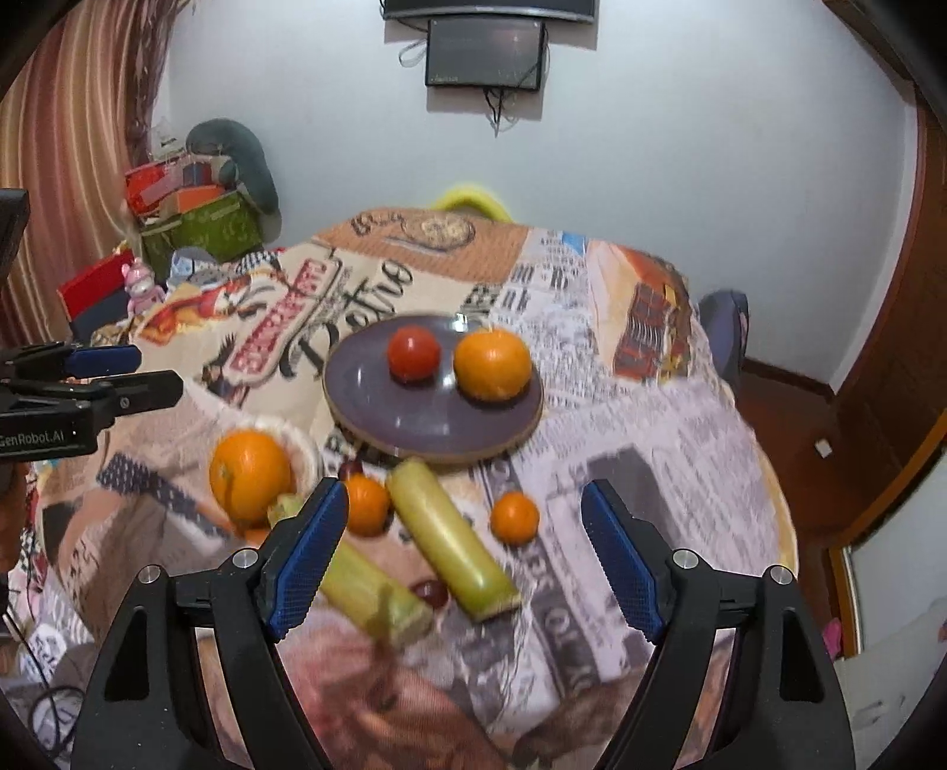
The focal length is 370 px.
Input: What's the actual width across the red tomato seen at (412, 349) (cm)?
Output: 4.6 centimetres
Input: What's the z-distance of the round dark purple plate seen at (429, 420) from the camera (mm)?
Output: 299 millimetres
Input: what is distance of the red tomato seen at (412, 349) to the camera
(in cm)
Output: 30.7 centimetres
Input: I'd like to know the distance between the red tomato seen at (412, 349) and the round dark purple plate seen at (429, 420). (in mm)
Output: 62 millimetres
